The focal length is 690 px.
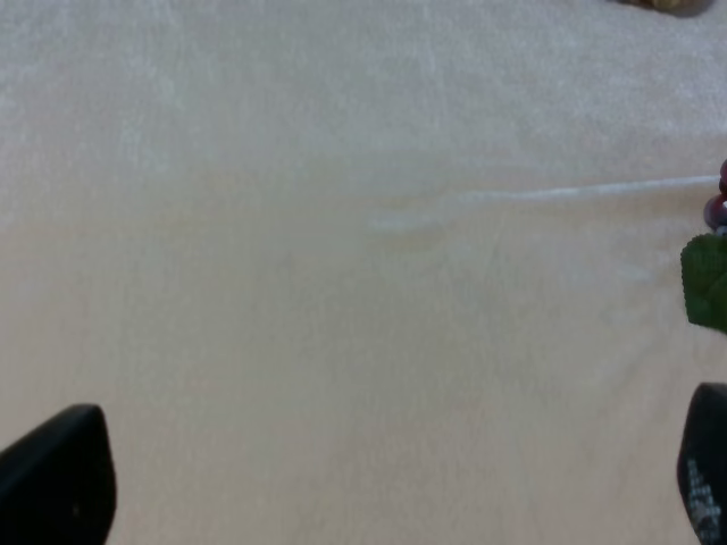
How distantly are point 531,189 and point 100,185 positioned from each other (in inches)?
10.54

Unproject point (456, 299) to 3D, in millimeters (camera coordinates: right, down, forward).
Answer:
(48, 13, 383)

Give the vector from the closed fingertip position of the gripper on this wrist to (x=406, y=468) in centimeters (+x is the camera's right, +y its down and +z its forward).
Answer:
(1.4, 6.0, 20.2)

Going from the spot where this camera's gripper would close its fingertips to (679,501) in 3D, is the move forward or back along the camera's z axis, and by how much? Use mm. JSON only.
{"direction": "back", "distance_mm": 26}

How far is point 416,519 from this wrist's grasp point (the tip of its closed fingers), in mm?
204

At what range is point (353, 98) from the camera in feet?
1.59

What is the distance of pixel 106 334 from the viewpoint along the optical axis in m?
0.37

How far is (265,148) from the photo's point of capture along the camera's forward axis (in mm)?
452

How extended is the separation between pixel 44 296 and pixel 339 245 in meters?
0.16

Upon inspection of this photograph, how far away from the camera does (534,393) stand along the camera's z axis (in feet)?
1.15

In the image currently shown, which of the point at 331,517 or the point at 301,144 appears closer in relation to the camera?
the point at 331,517

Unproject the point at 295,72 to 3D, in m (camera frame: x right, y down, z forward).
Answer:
(-0.053, -0.148, 0.499)

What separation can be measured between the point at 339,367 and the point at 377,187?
0.13 meters

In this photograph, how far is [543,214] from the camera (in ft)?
1.38

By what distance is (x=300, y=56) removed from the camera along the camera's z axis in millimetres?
510

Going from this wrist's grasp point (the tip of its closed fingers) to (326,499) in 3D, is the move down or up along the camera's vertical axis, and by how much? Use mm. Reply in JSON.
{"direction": "down", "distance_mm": 72}

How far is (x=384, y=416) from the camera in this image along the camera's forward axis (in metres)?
0.34

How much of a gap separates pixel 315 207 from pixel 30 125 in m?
0.20

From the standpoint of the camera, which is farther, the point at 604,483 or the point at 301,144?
the point at 301,144

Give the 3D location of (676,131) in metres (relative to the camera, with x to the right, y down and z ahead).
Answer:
(0.204, -0.097, 0.463)

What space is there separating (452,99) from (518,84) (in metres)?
0.05

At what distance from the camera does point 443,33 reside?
1.740 ft

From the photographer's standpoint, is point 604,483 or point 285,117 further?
point 285,117

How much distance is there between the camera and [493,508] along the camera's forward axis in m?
0.32

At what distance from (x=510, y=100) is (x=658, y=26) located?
0.15m
